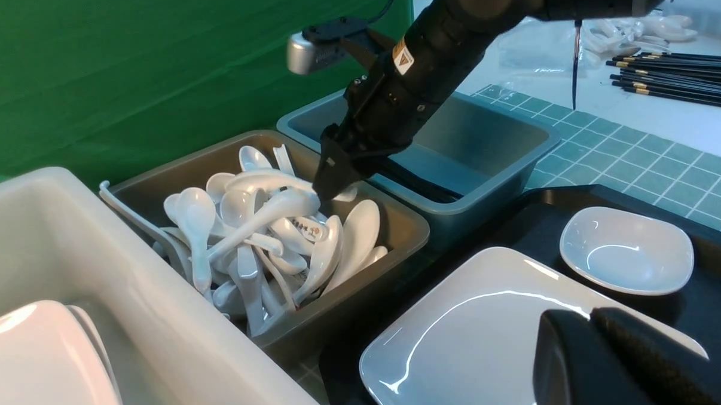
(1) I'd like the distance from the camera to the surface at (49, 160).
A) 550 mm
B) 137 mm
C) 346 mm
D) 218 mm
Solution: A
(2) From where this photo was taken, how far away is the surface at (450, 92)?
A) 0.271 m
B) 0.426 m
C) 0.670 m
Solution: B
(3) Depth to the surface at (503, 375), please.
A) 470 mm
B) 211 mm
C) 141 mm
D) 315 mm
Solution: A
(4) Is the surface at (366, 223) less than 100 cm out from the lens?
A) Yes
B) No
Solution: A
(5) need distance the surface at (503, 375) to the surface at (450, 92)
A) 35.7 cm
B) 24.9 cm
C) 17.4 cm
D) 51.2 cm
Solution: B
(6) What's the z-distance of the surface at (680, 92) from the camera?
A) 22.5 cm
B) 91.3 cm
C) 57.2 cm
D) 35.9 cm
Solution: B
